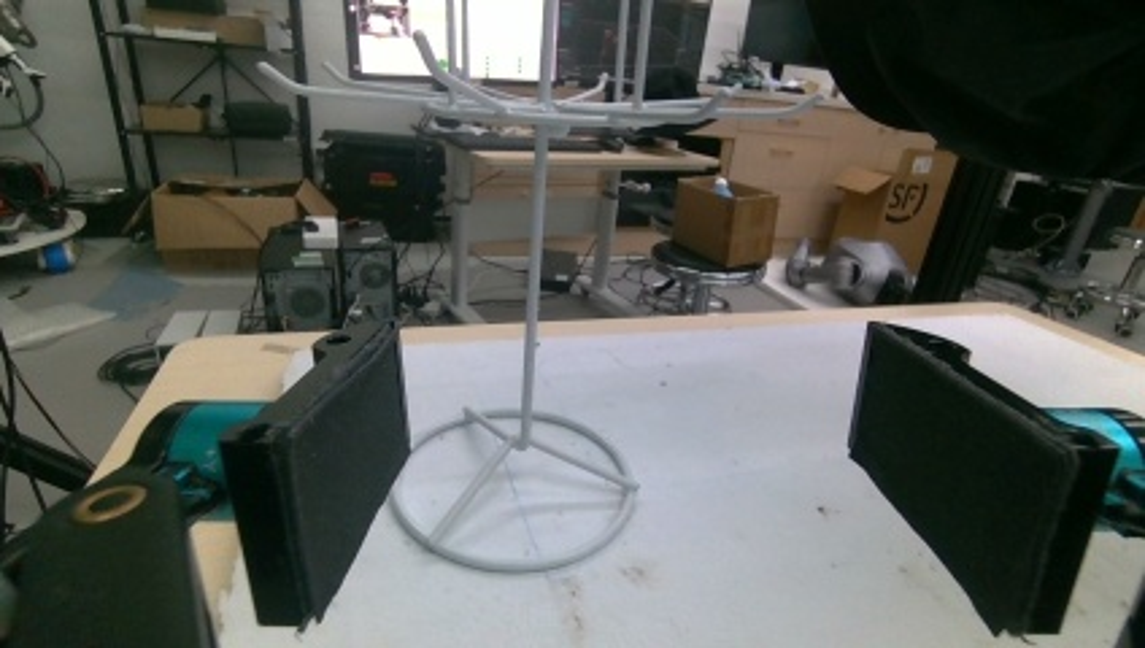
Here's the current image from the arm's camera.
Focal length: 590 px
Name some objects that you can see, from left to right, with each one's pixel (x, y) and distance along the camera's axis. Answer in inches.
1. blue tape roll: [58, 257]; 82.6 in
2. black metal shelf: [112, 39]; 95.4 in
3. brown cardboard box: [157, 117]; 97.3 in
4. brown cardboard box: [198, 222]; 85.8 in
5. black speaker: [298, 284]; 55.9 in
6. black speaker: [368, 257]; 64.6 in
7. wooden desk: [608, 166]; 66.8 in
8. round stool: [698, 276]; 57.8 in
9. brown cardboard box: [735, 230]; 56.5 in
10. wooden desk: [752, 525]; 12.6 in
11. wooden cabinet: [800, 157]; 113.7 in
12. brown cardboard box: [903, 206]; 110.3 in
13. round stool: [1124, 295]; 105.9 in

